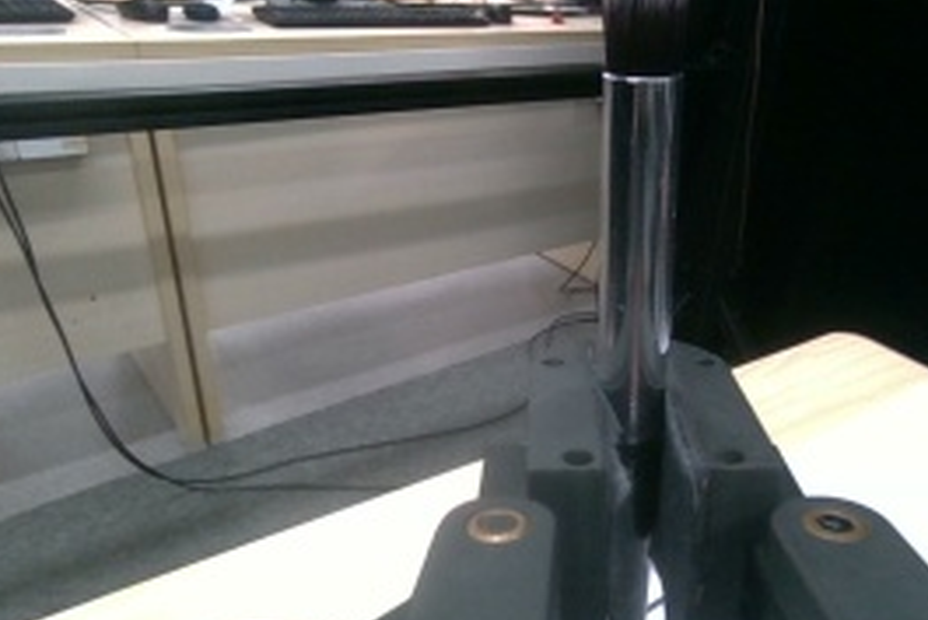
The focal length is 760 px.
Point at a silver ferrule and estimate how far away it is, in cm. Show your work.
Position in the image: (639, 124)
Endpoints: (633, 443), (642, 79)
Apparent span = √((642 - 633)² + (443 - 79)²) = 364 px
Real span ≈ 4.2 cm
Distance from the camera = focal length · real span / apparent span = 760 · 4.2 / 364 = 8.8 cm
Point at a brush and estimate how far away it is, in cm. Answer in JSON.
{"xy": [635, 250], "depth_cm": 8.6}
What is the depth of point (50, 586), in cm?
117.1
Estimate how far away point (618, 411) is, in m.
0.093
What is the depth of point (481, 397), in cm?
171.8
